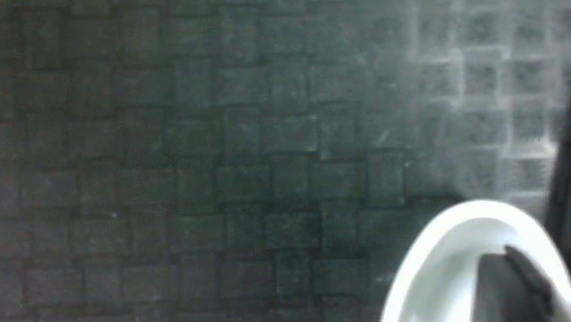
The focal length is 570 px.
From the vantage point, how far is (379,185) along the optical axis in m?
0.123

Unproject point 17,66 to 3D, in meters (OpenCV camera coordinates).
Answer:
(-0.057, -0.020, 0.128)

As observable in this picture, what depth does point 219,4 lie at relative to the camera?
123mm

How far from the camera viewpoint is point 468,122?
121mm

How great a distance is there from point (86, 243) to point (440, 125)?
81mm

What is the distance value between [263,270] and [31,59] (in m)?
0.067

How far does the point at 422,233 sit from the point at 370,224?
13 millimetres

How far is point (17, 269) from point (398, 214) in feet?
0.275

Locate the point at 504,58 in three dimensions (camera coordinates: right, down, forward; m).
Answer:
(0.047, -0.022, 0.119)

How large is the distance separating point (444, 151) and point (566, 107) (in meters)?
0.028

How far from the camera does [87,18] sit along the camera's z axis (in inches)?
4.95

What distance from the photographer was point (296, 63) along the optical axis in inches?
4.84

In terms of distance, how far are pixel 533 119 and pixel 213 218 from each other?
0.239 feet

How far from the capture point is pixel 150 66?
12.5cm

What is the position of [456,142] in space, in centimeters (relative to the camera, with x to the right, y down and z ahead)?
(3.7, -0.4, 12.2)

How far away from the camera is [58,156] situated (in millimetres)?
128

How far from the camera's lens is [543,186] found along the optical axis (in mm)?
121

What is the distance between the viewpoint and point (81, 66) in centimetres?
12.7
